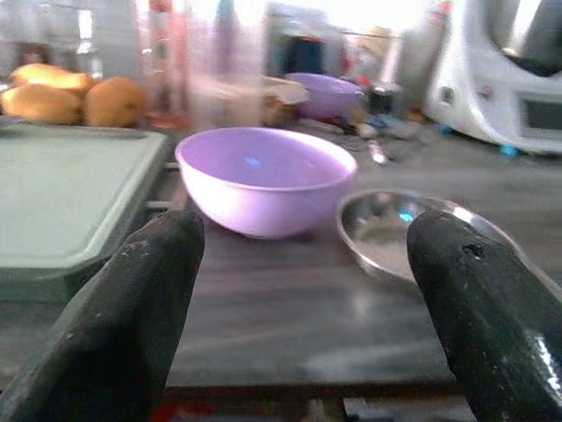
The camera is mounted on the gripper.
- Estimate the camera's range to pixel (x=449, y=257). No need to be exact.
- 76 mm or so.
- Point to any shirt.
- This photo doesn't show any shirt.
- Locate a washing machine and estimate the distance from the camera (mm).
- I can't spot any washing machine.
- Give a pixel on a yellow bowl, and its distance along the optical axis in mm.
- I don't see a yellow bowl.
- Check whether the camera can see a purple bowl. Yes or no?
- Yes
